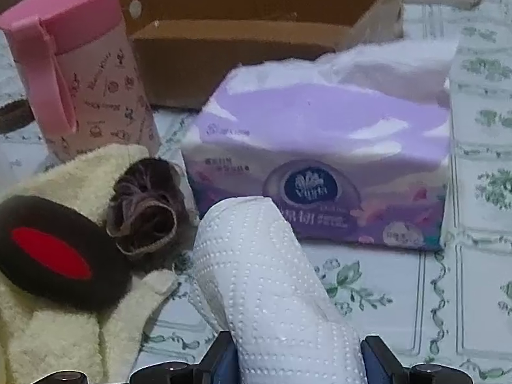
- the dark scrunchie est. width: 47mm.
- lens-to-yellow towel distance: 203mm.
